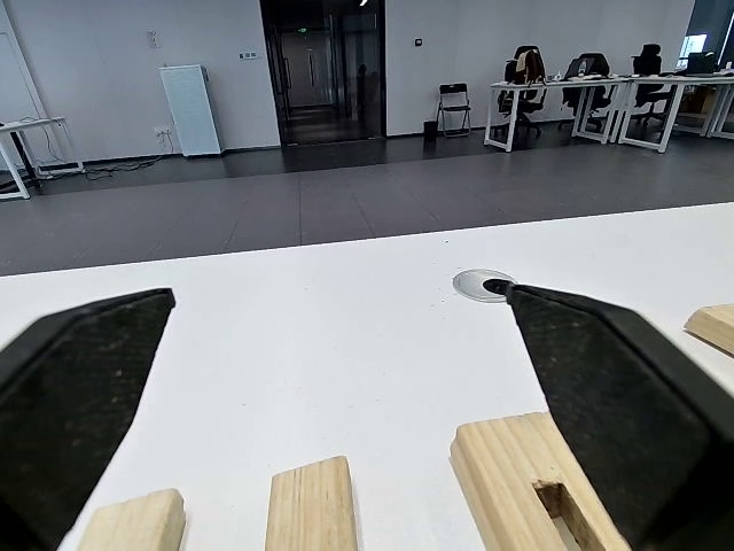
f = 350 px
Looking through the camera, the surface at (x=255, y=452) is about 20.2 centimeters away.
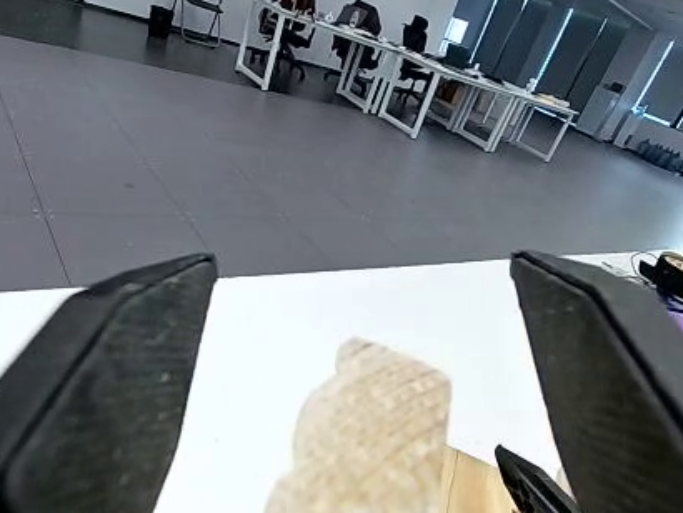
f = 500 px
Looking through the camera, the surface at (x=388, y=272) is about 66.4 centimeters away.
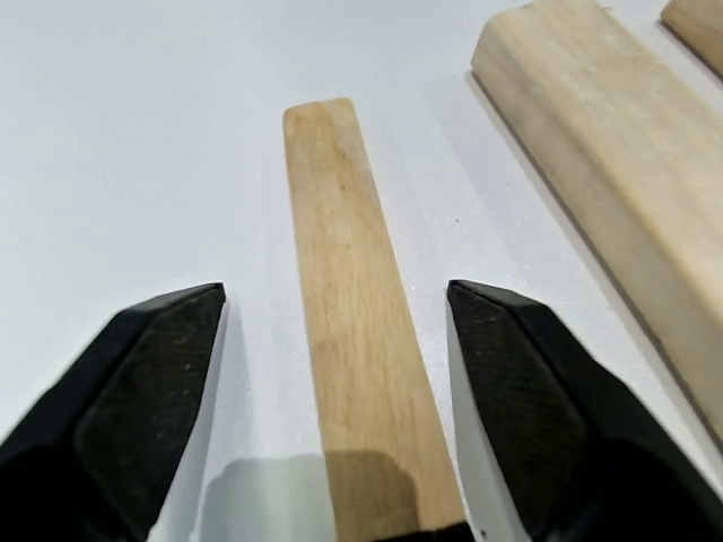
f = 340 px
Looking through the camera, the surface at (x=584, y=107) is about 10.6 centimeters away.
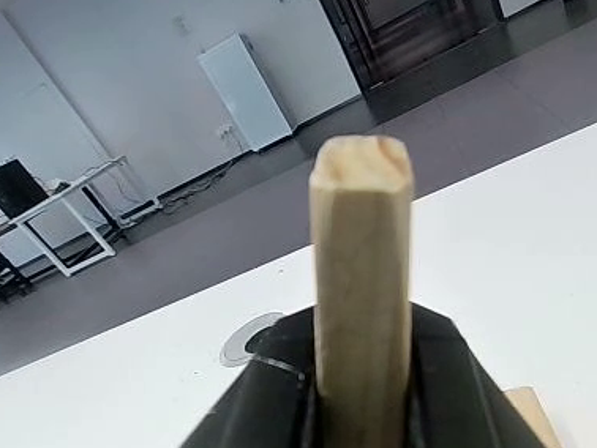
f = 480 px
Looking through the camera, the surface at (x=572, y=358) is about 19.4 centimeters away.
